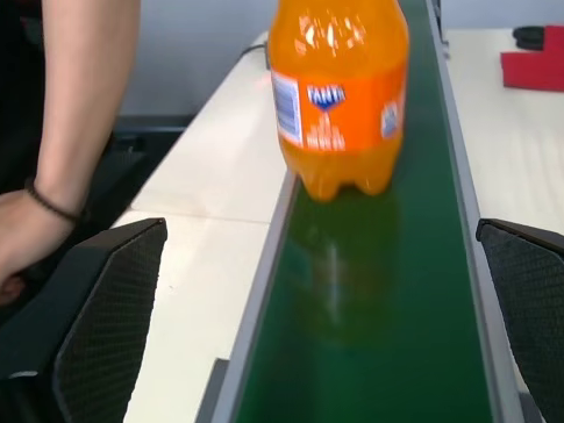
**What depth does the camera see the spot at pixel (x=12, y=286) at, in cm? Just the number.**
39.7

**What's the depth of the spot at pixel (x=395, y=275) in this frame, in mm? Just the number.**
188

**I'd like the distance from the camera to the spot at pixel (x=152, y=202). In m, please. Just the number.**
0.396

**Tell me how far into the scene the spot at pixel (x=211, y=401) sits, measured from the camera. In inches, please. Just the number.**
6.3

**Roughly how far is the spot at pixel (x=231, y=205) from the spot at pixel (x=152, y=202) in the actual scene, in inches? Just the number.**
3.0

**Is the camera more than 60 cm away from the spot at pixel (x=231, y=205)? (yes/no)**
No.

